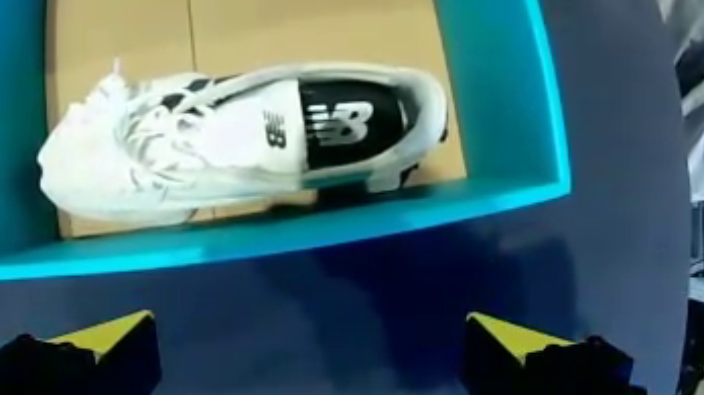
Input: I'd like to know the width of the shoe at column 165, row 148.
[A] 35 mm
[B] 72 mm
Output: B
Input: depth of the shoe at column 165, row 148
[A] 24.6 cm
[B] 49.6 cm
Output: A
